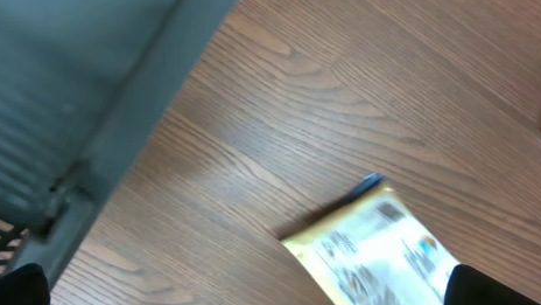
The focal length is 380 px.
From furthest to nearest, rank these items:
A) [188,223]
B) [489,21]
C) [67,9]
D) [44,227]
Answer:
[489,21]
[188,223]
[67,9]
[44,227]

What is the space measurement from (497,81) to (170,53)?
17.52 inches

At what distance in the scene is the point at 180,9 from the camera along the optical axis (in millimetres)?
123

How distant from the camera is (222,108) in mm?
399

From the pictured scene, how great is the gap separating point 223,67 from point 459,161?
292 millimetres

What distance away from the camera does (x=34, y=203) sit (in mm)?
351

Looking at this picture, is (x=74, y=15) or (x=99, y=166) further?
(x=74, y=15)

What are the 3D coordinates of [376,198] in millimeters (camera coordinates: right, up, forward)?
(117, -51, 433)

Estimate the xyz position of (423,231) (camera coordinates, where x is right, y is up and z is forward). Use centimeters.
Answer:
(16.6, -8.6, 42.6)

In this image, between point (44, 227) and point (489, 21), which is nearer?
point (44, 227)

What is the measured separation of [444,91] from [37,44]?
0.43 m

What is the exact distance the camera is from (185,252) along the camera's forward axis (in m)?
0.41

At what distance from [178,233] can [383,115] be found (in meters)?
0.26

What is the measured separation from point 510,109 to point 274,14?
296 millimetres

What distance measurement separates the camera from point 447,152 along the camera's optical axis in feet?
1.48

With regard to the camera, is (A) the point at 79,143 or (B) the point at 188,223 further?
(B) the point at 188,223

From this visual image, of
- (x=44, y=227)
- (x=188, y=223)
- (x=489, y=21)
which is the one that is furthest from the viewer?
(x=489, y=21)

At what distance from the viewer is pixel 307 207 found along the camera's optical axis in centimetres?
42.6

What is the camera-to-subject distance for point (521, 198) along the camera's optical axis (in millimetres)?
474

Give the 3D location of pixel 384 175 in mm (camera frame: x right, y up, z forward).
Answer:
(127, -26, 439)

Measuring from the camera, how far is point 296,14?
1.330ft

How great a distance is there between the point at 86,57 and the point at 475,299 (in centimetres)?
36.8

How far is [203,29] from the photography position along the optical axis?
0.413ft
